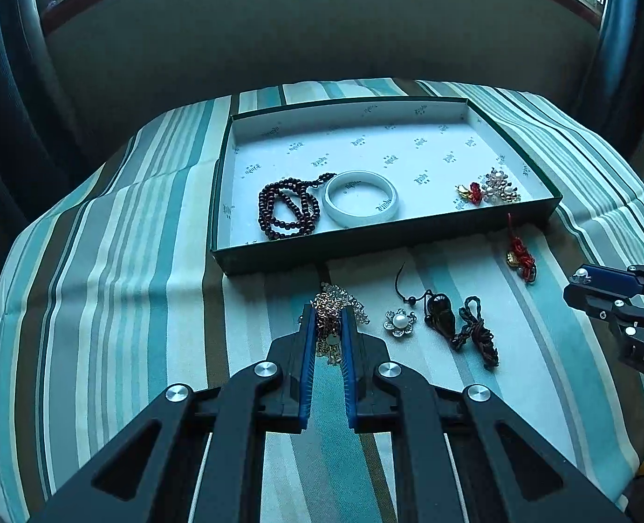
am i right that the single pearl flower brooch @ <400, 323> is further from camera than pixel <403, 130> no
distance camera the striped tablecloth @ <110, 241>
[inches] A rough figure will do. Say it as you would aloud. ten inches
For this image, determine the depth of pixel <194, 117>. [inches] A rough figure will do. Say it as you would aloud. seventeen inches
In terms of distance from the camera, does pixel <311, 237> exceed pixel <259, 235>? no
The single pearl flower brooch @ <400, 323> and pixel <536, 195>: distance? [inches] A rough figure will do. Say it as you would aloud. nine inches
